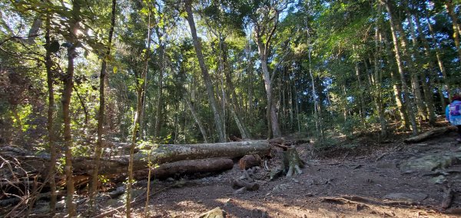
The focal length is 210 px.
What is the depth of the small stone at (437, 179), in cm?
475.0
